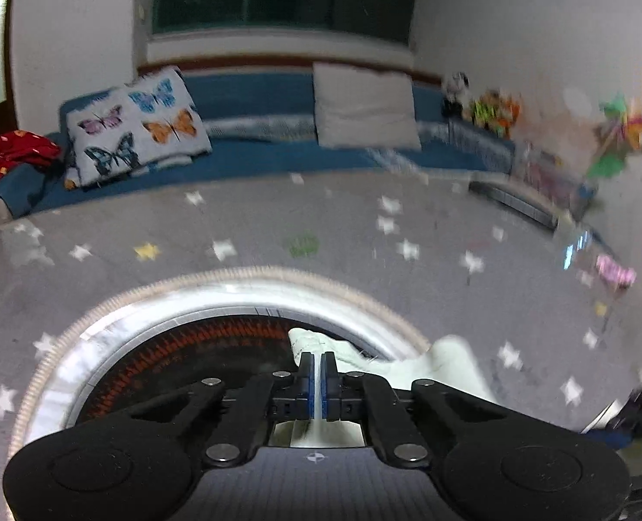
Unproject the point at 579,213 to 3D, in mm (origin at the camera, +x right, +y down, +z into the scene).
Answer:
(1241, -251, 1169)

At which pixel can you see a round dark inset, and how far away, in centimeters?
[163, 359], 19.5 centimeters

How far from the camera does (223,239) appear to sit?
30.2 cm

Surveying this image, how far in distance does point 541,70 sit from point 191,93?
1.863 m

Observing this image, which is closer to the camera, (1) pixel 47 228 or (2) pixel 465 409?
(2) pixel 465 409

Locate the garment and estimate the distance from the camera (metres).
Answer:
[449,359], 0.175 metres

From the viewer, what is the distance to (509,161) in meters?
1.421

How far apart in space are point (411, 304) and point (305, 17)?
2.517 m

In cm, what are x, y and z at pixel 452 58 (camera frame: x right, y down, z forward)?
(93.7, -146.9, 184.3)

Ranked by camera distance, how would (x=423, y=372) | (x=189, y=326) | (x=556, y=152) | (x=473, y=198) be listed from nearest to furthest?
(x=423, y=372) < (x=189, y=326) < (x=473, y=198) < (x=556, y=152)

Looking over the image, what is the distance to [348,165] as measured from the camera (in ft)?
4.532

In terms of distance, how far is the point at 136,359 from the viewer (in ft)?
0.627

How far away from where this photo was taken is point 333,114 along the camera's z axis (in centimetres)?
153.9

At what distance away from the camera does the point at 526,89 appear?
1.376m

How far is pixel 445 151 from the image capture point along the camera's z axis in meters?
1.726

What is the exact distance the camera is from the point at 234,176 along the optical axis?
119.2 centimetres

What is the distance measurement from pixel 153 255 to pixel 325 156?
1291 millimetres

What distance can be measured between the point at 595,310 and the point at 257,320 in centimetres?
37.5

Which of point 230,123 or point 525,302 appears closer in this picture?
point 525,302
